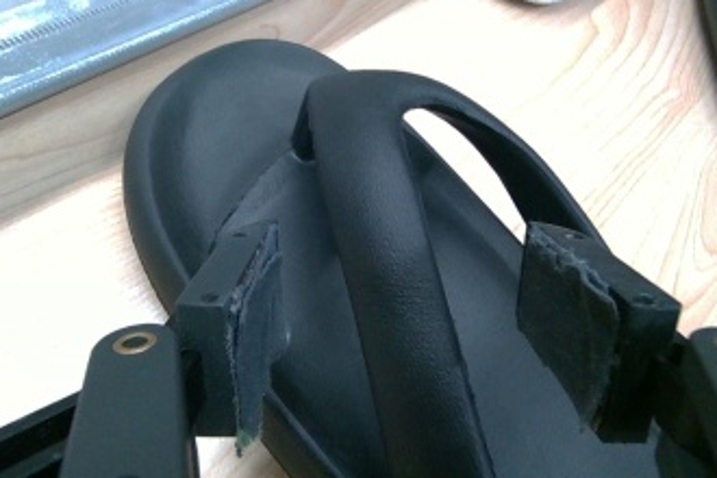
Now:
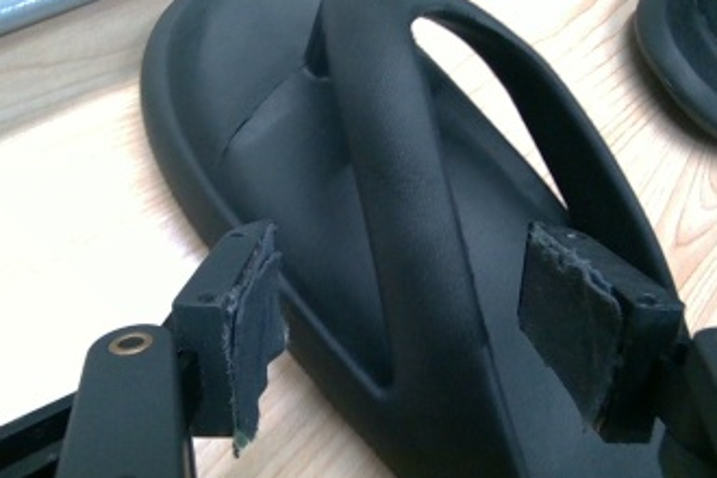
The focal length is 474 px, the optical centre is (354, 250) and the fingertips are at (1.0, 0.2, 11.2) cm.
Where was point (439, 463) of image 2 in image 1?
out of view
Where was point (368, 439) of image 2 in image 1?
out of view
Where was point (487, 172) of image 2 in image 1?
[480, 255]
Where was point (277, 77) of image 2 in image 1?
[263, 161]
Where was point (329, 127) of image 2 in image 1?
[317, 216]
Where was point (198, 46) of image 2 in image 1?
[183, 133]
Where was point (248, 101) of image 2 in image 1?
[236, 188]
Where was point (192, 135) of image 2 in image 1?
[175, 228]
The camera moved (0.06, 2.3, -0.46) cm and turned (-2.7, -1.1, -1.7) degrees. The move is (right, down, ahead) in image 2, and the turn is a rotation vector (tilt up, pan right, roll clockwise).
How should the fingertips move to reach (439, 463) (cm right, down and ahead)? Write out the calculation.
In image 1: out of view, so can't triangulate
Depth by eye ≈ 12.0 cm
Right of the camera = (x - centre x) * depth / focal length = (439 - 354) * 12.0 / 474 = 2.2 cm
Down from the camera = (y - centre y) * depth / focal length = (463 - 250) * 12.0 / 474 = 5.4 cm
From the fingertips = (right, down, depth) - fingertips = (2.2, 5.4, 12.0) - (1.0, 0.2, 11.2) = (1.2, 5.2, 0.8) cm
Between the fingers? no
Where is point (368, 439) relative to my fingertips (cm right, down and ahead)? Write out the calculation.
In image 1: out of view, so can't triangulate
Depth by eye ≈ 13.7 cm
Right of the camera = (x - centre x) * depth / focal length = (368 - 354) * 13.7 / 474 = 0.4 cm
Down from the camera = (y - centre y) * depth / focal length = (439 - 250) * 13.7 / 474 = 5.5 cm
From the fingertips = (right, down, depth) - fingertips = (0.4, 5.5, 13.7) - (1.0, 0.2, 11.2) = (-0.6, 5.3, 2.5) cm
Between the fingers? no
